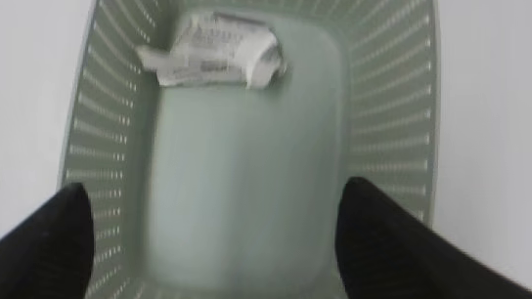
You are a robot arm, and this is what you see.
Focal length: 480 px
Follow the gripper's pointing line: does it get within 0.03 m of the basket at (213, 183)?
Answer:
no
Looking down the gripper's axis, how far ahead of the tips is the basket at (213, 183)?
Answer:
approx. 137 mm
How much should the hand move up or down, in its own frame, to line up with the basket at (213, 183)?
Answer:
down by 75 mm
